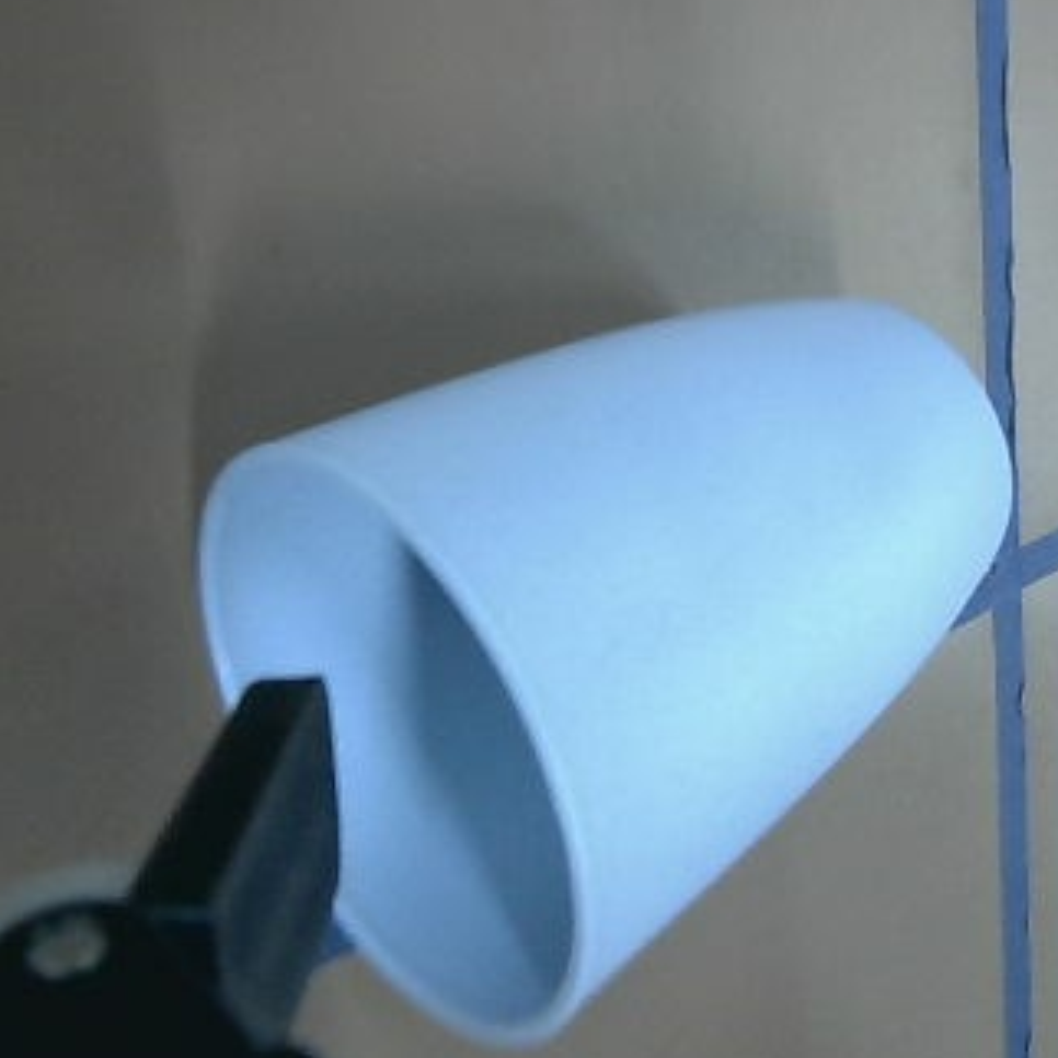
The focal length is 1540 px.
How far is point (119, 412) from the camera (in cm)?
21.2
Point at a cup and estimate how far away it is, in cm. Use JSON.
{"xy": [606, 586], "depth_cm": 18.2}
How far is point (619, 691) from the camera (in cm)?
17.8
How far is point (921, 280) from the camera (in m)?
0.313
